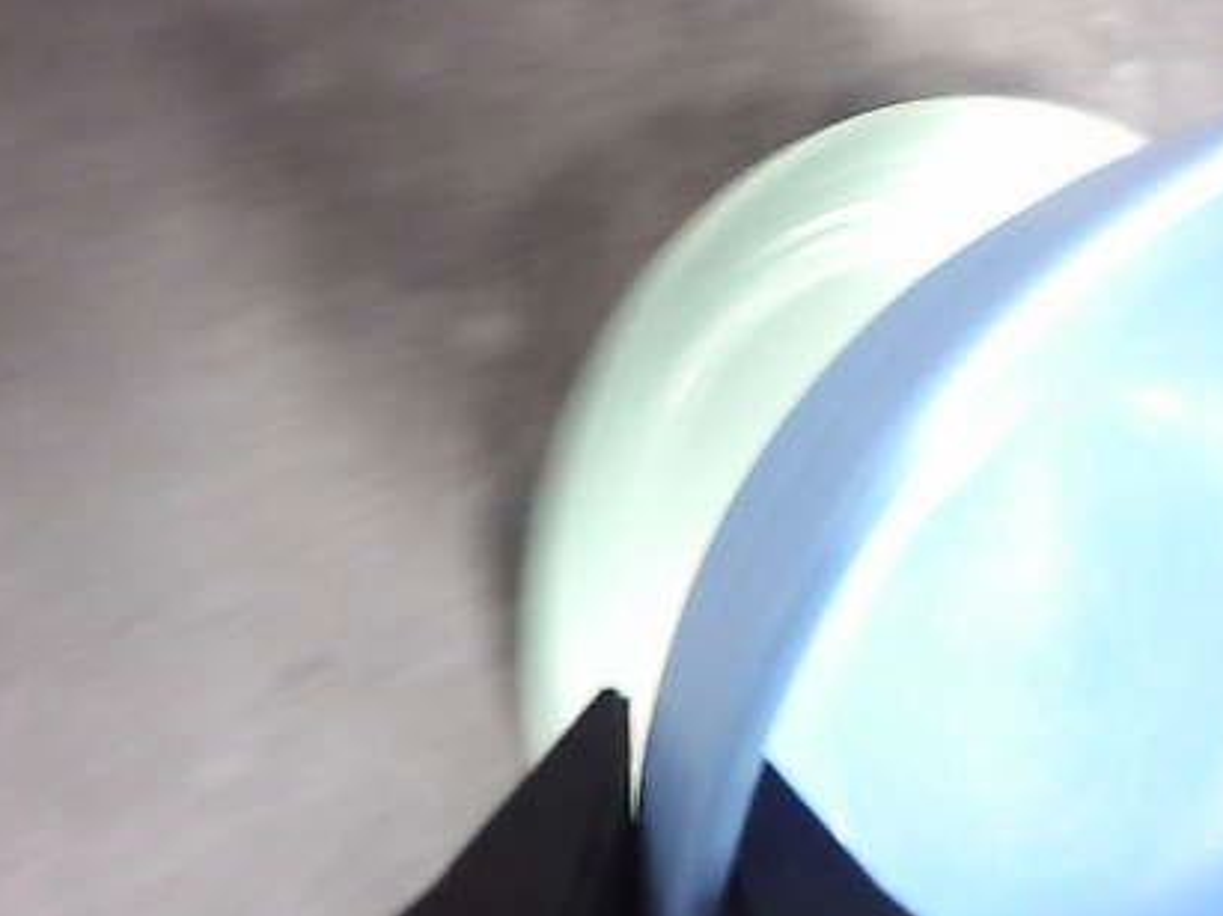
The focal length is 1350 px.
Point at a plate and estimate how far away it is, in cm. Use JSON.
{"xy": [724, 373], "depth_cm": 27.0}
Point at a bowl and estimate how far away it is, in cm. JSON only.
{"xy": [1170, 640], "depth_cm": 16.6}
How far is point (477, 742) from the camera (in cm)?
25.6
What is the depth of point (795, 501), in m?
0.098
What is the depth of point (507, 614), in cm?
25.9
